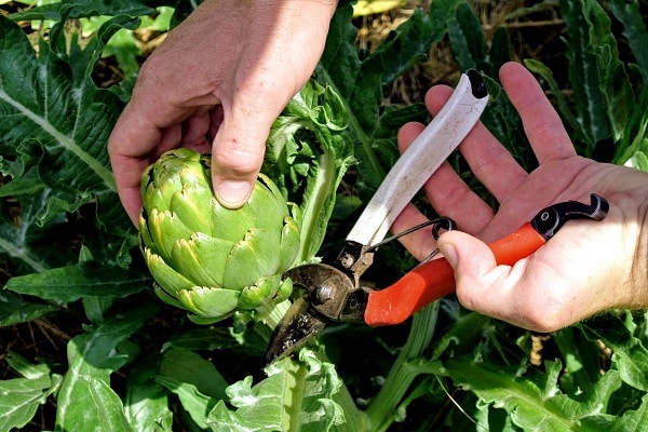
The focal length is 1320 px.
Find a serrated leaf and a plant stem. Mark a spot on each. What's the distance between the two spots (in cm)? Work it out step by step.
Serrated leaf: pixel (80, 282), depth: about 88.6 cm
Plant stem: pixel (403, 369), depth: about 89.6 cm
Difference across the image: about 22.5 cm
Depth difference = 89.6 - 88.6 = 1.0 cm
Straight-line distance = sqrt(difference across the image^2 + depth difference^2) = sqrt(22.5^2 + 1.0^2) = 22.5 cm
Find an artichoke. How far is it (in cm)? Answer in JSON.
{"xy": [213, 239], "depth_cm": 76.4}
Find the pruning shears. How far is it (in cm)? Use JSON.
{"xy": [376, 221], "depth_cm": 85.1}
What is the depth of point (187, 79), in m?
0.798
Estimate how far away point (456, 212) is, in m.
0.891
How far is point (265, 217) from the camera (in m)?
0.784
